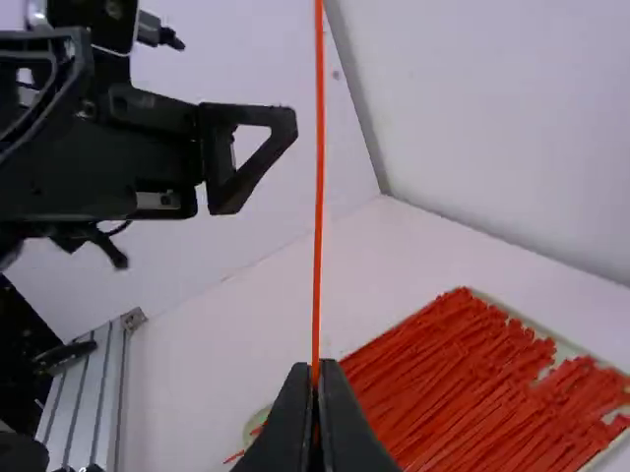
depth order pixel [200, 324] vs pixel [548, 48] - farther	Pixel [200, 324].
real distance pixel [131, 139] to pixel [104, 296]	68.6 centimeters.
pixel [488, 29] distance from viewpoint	51.8 centimeters.
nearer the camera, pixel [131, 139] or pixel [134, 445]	Pixel [131, 139].
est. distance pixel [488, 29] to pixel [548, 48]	9.4 centimeters.
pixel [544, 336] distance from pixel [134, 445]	55.7 centimeters.
